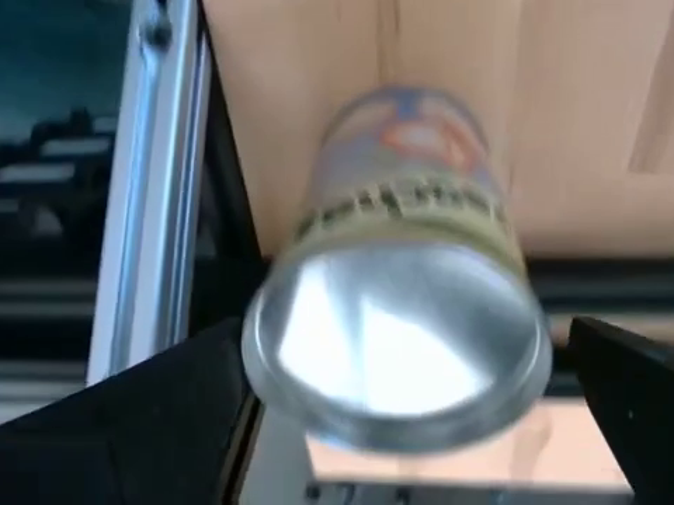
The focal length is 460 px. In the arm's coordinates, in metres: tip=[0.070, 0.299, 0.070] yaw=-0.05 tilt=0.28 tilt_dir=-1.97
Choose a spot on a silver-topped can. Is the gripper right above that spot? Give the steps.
Silver-topped can: pixel (398, 337)
Where the gripper would land: (419, 330)
Gap right in the image ≈ -0.005 m
Gap up in the image ≈ 0.004 m
Image right, in the arm's axes = (cos(yaw), sin(yaw)) = (cos(-0.05), sin(-0.05)) = (0.999, -0.050)
Image up, in the arm's axes = (-sin(yaw), cos(yaw)) = (0.050, 0.999)
Move = gap right × image right + gap up × image up = -0.005 × (0.999, -0.050) + 0.004 × (0.050, 0.999) = (-0.005, 0.004) m
Goal = tip + move = (0.070, 0.299) + (-0.005, 0.004) = (0.065, 0.303) m
Length of the move = √((-0.005)² + 0.004²) = 0.006 m
Lined up (within 0.02 m)? 0.006 < 0.02, so yes
